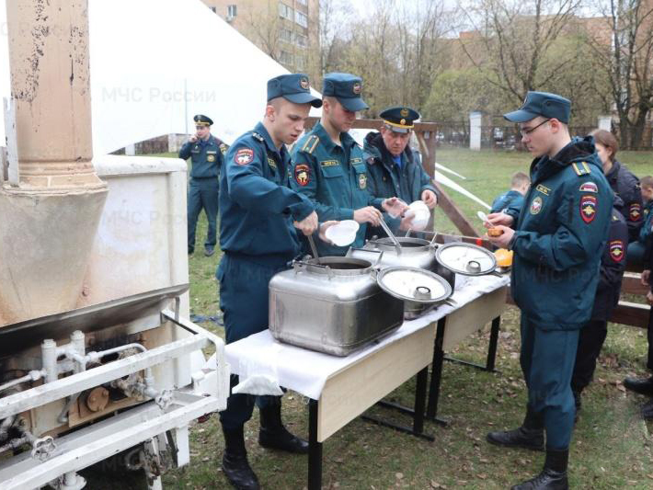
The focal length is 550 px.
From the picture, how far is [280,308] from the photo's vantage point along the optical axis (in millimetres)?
2406

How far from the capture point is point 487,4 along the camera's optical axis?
28.2 metres

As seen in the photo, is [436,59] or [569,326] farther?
[436,59]

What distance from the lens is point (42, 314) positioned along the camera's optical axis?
175 centimetres

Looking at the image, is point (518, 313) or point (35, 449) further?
point (518, 313)

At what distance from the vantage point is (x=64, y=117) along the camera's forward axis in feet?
5.38

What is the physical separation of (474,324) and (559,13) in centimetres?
2905

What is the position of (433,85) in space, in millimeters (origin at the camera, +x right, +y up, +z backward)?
(6304, 9362, -32281)

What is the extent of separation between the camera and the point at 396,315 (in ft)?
8.54

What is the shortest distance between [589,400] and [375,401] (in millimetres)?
2194

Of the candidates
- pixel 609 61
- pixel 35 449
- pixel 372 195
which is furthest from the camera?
pixel 609 61

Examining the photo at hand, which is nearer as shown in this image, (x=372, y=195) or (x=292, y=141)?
(x=292, y=141)

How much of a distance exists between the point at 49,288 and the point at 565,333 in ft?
7.63

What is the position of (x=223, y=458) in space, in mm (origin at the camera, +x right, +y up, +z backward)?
(-558, -1151, -2959)

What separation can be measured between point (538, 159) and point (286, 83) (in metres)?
1.38

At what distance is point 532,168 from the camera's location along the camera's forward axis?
2914mm

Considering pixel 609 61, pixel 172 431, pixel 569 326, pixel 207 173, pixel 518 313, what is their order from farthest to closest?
pixel 609 61
pixel 207 173
pixel 518 313
pixel 569 326
pixel 172 431

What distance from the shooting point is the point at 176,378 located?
254 centimetres

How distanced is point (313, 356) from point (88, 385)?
96 centimetres

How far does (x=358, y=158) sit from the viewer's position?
3486 mm

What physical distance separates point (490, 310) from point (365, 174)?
1390 millimetres

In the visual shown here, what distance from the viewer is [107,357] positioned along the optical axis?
2.06 metres

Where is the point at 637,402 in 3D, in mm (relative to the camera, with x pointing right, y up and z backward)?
(2294, -1159, -4043)
